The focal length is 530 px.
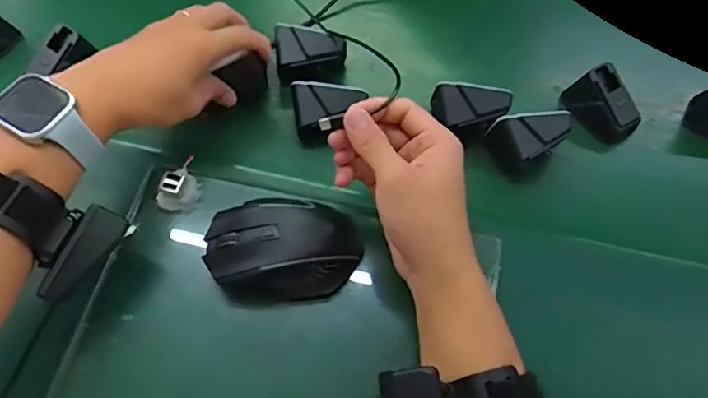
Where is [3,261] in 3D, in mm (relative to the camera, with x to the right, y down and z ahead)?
(-216, 39, 330)

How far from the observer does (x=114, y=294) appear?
408 mm

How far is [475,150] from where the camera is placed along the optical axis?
1.595 feet

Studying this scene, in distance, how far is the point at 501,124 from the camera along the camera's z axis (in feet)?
1.482

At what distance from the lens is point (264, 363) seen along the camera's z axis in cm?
39.6

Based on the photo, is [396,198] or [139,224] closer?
[396,198]

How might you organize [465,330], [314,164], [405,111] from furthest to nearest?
[314,164]
[405,111]
[465,330]

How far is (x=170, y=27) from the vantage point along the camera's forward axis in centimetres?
41.4

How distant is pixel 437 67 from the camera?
55.5 centimetres

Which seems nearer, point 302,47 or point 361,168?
point 361,168

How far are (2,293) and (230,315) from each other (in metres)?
0.148

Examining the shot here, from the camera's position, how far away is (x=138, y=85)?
39.2cm

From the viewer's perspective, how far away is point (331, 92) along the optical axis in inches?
18.15

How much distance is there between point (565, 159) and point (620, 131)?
0.184 ft

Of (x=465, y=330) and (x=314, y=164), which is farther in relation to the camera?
(x=314, y=164)

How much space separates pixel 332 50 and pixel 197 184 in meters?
0.175

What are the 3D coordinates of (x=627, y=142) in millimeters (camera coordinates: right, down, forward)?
(261, -54, 509)

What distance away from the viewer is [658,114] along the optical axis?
0.517 meters

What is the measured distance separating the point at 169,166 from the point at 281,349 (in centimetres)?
18.6

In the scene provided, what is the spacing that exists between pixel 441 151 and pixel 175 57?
21.3cm

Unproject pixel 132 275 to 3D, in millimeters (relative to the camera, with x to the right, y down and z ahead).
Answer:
(-172, 59, 415)

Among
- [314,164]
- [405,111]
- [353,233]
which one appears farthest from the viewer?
[314,164]

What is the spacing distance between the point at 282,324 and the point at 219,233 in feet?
0.273
